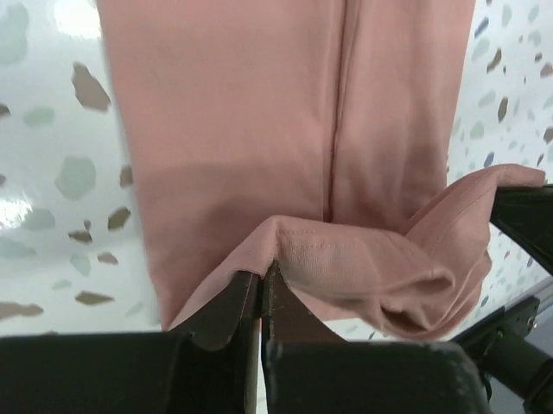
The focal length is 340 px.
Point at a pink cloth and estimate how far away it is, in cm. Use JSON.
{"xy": [289, 122], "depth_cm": 19.4}
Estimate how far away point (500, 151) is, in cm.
31.2
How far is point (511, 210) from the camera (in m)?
0.167
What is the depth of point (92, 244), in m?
0.169
